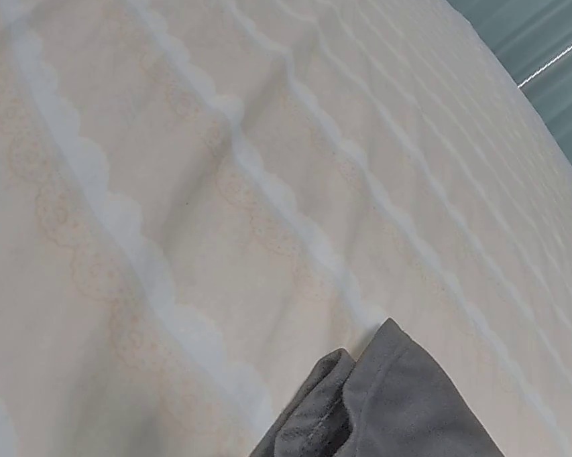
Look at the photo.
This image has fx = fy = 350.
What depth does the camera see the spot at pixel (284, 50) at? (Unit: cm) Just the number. 26.3
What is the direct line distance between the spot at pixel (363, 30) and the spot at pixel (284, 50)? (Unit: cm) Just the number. 17.5
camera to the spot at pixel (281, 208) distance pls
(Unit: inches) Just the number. 7.2
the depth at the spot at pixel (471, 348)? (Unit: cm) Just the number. 19.5
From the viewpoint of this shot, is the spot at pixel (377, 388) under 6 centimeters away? No.
